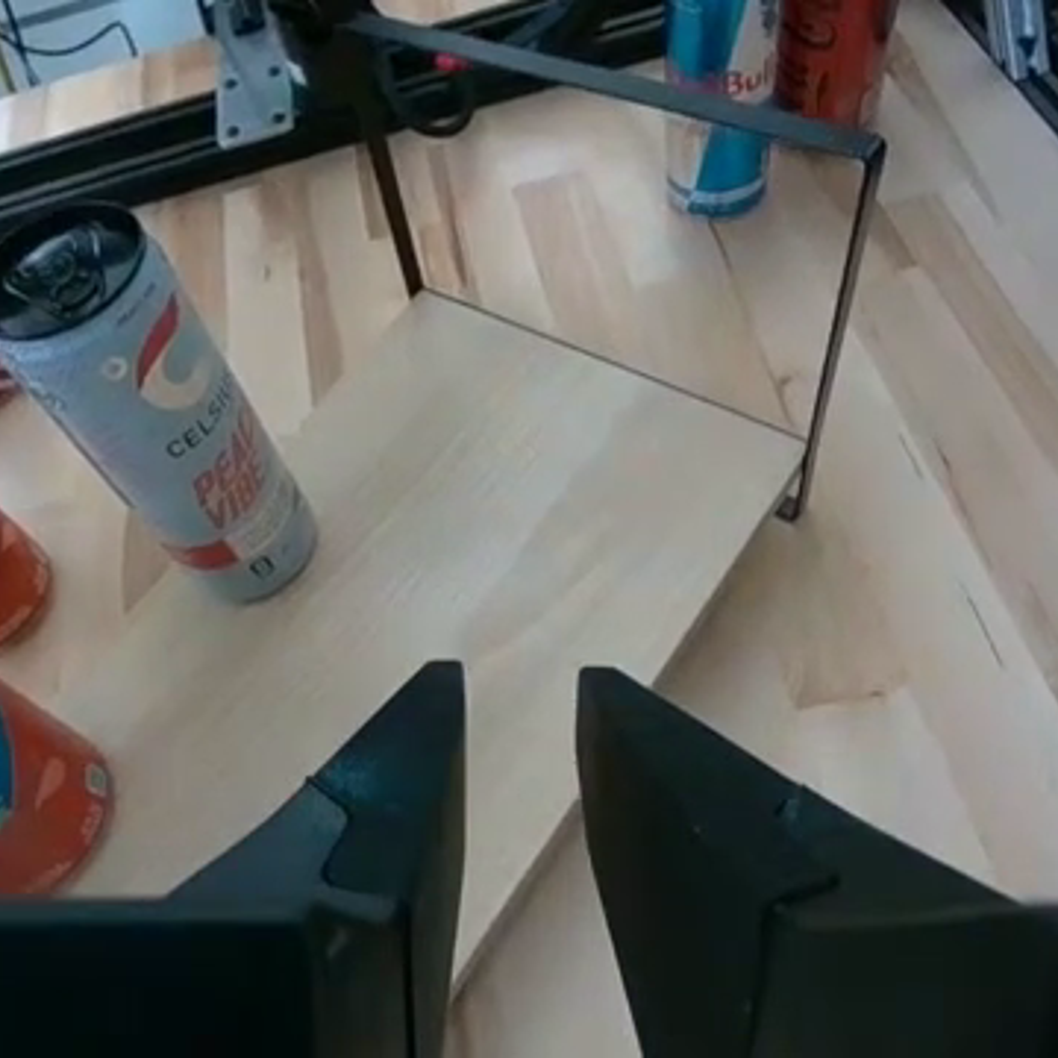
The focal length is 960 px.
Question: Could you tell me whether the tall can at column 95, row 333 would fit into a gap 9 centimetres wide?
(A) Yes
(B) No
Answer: A

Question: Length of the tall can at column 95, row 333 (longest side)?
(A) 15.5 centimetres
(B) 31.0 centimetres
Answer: A

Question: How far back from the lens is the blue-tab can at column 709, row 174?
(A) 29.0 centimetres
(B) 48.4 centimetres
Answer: B

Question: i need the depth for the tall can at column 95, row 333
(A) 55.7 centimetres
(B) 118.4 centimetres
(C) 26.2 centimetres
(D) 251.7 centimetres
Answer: C

